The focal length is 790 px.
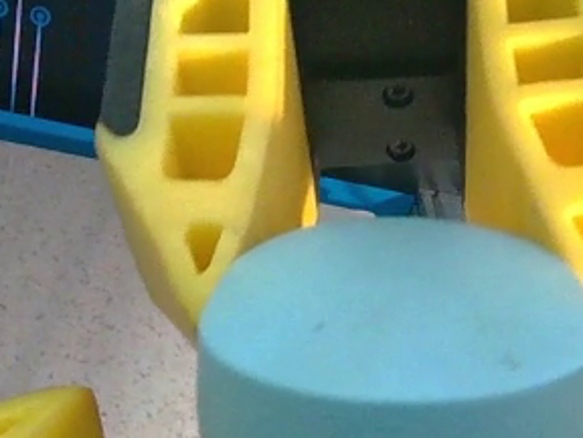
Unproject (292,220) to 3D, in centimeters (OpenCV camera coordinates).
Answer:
(0.0, 0.0, 11.8)

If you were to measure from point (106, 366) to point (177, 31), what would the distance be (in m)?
0.393

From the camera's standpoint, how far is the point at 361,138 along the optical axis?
162mm

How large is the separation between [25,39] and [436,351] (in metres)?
0.691

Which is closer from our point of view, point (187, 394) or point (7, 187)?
point (187, 394)

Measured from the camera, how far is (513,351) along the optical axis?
75mm

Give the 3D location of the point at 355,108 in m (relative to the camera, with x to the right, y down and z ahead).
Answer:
(0.013, -0.022, 0.157)

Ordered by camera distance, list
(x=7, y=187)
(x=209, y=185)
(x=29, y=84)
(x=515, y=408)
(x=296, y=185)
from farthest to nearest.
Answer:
(x=29, y=84)
(x=7, y=187)
(x=296, y=185)
(x=209, y=185)
(x=515, y=408)

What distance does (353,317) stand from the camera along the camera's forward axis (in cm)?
8.0

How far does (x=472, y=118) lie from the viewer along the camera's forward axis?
11.7cm

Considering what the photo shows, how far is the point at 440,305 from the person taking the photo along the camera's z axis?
0.265ft

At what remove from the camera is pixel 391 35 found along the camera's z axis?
0.483 feet

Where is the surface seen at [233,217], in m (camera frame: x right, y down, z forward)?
(-0.007, 0.000, 0.099)

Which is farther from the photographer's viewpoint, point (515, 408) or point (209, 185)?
point (209, 185)

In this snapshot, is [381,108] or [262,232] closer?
[262,232]

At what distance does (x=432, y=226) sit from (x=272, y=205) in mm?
23

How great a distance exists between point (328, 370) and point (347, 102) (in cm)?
9.1

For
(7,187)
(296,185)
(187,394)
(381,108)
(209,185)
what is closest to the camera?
(209,185)

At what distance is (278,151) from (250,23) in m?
0.021

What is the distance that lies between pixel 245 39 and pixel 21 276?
0.457 meters

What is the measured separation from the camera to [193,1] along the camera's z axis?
0.388ft

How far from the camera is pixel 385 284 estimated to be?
84mm

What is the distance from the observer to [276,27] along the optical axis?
0.372 feet
